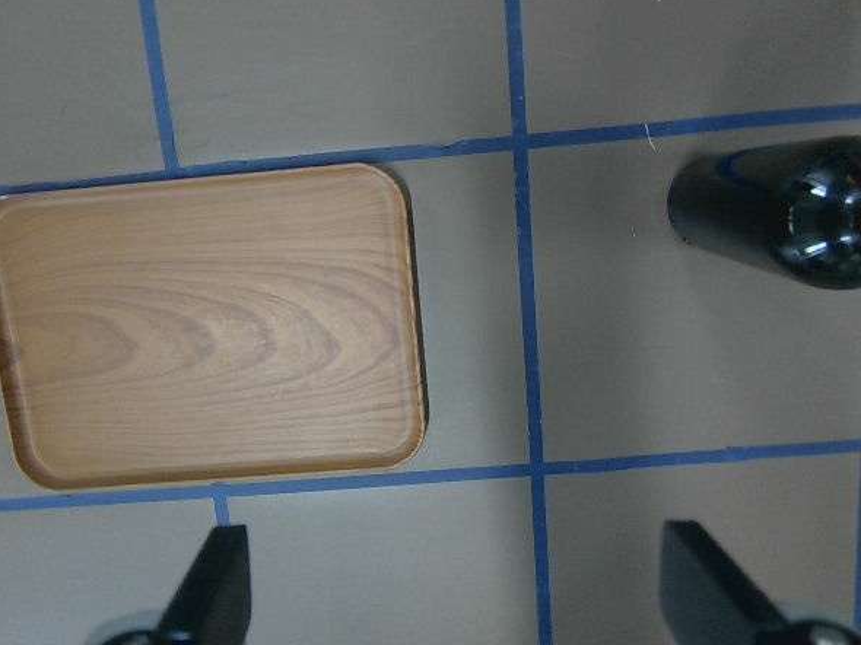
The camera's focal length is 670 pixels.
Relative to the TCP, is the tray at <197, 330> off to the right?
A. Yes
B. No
B
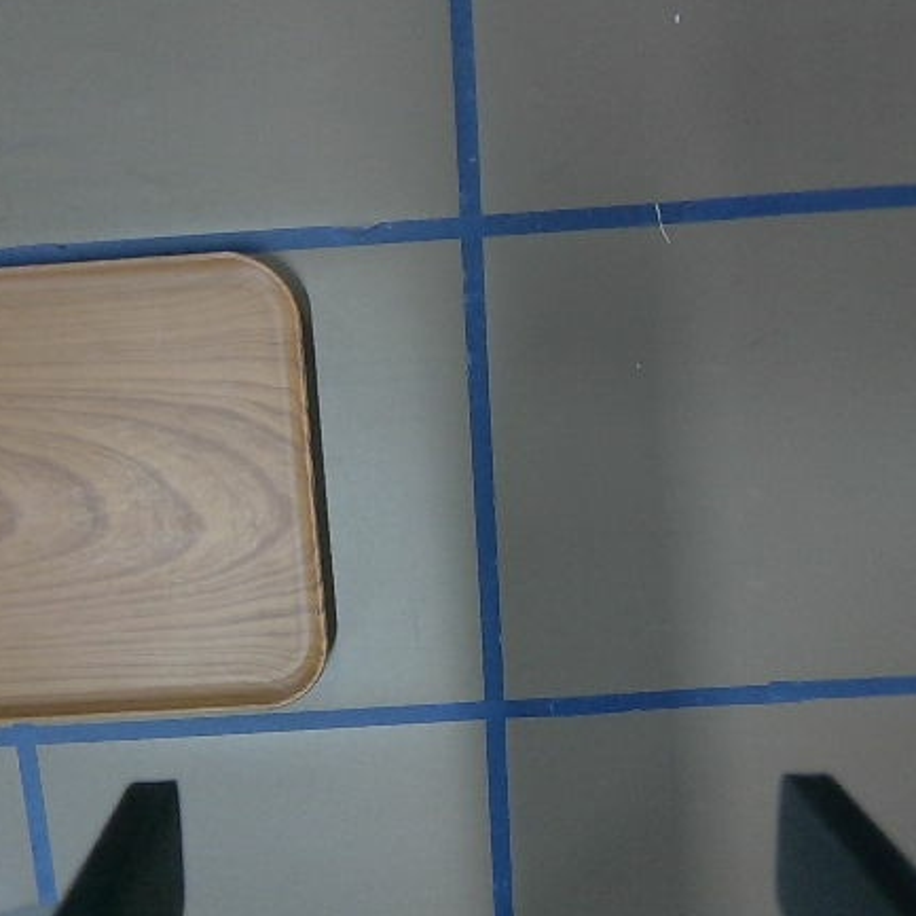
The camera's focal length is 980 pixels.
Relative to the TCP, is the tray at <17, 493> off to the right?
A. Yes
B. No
B
